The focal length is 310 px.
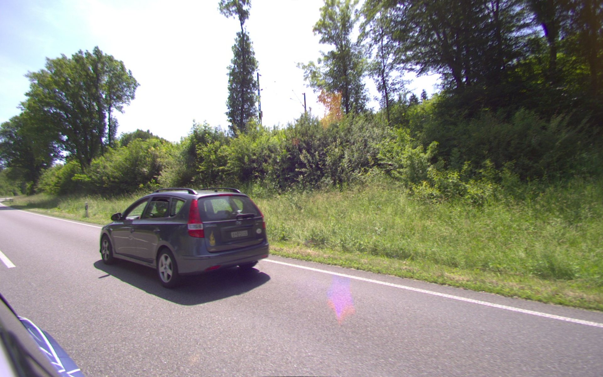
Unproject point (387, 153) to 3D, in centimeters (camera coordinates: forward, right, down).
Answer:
(1585, 457, -167)

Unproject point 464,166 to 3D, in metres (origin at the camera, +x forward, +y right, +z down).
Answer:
(11.62, 6.23, -0.76)

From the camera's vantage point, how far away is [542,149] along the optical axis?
10721 mm

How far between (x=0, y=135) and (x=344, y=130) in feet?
323

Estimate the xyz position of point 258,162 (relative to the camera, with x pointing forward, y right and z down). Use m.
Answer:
(20.14, -2.47, -1.55)

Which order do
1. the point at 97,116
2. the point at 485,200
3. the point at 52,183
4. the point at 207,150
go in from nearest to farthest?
the point at 485,200 < the point at 207,150 < the point at 97,116 < the point at 52,183

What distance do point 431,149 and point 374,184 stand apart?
9.01 feet

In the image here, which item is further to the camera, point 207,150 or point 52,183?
point 52,183

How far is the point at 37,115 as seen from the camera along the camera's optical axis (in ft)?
152

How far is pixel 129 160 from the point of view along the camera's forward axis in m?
30.8

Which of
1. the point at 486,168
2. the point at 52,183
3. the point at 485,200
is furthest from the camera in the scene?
the point at 52,183

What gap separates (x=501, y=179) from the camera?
1124cm

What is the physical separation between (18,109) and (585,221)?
59893mm

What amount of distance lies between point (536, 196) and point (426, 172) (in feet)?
11.7

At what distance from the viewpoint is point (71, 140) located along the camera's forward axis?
53660 millimetres

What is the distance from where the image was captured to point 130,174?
3009 centimetres

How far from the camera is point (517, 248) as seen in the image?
700 centimetres

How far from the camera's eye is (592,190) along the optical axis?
8.24 metres

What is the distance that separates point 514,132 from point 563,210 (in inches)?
166

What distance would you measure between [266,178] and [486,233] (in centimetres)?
1305

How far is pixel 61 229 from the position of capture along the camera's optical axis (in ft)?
45.3

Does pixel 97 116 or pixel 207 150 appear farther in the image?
pixel 97 116

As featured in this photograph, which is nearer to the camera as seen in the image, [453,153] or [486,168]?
[486,168]
